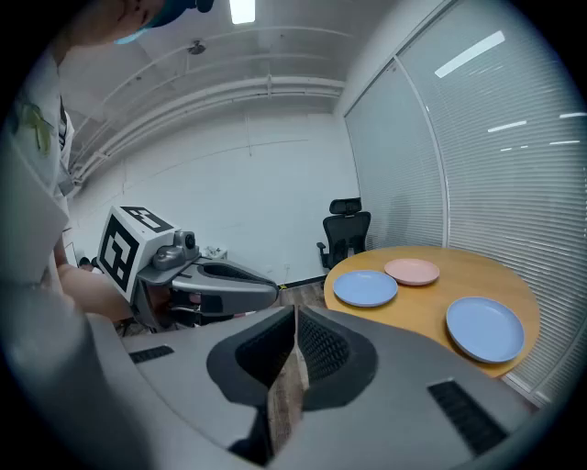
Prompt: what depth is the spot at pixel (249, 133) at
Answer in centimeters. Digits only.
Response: 174

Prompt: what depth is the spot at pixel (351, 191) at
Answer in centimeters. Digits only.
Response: 194

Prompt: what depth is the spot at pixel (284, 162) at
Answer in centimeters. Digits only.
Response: 185

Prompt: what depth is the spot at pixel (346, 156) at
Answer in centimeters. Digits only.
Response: 186

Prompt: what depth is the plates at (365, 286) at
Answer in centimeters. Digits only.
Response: 55

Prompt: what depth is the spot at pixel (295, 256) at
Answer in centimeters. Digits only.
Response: 204

